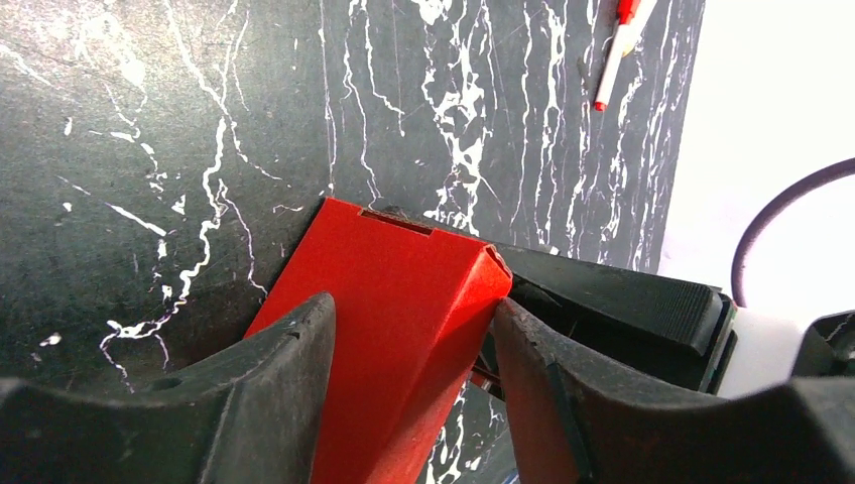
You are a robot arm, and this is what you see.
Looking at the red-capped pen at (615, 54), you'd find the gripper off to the left in this shot.
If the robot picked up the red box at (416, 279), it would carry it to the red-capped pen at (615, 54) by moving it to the right in the frame.
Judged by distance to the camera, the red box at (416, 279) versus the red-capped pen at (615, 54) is closer.
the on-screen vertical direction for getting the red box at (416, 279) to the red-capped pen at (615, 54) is up
